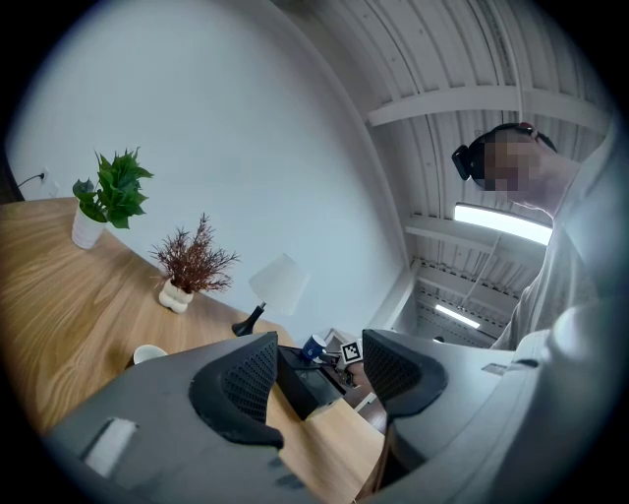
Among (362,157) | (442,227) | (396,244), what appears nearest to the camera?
(362,157)

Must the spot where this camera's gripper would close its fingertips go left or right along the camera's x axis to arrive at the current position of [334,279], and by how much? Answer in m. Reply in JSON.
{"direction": "right", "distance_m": 0.183}

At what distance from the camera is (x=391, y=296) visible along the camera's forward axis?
7.529 ft

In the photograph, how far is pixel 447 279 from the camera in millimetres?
2232

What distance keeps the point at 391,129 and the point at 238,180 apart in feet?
5.888

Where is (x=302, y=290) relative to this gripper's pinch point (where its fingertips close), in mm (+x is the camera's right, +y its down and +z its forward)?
(-61, 95, 445)

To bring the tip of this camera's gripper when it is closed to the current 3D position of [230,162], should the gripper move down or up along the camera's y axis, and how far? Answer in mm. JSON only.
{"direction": "up", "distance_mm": 622}

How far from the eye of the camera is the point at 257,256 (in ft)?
3.394

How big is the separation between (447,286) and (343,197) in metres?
2.579

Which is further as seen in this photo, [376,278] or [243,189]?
[376,278]

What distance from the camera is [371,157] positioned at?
1.442 m

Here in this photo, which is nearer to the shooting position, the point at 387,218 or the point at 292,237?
the point at 292,237

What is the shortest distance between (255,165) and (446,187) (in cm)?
215.2

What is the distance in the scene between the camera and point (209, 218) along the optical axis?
80.1 centimetres

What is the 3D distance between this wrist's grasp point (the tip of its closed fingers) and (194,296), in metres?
0.624

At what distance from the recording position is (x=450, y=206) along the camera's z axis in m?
1.564

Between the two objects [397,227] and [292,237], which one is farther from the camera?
[397,227]

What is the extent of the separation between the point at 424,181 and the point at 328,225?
4.942ft

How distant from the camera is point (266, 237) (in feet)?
3.421

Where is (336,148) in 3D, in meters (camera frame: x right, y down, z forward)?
(0.188, -0.956, 1.196)

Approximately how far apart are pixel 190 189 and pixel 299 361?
1065 mm

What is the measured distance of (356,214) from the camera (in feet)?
4.907

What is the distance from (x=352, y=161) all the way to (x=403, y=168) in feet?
2.954

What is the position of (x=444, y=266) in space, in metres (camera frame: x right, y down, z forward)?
(2.392, 0.265, 2.250)

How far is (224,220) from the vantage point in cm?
85.6

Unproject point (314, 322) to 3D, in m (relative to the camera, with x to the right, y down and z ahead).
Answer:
(-0.012, 0.758, 1.508)

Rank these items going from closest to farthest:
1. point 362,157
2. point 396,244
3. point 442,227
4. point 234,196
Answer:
point 234,196 → point 362,157 → point 442,227 → point 396,244
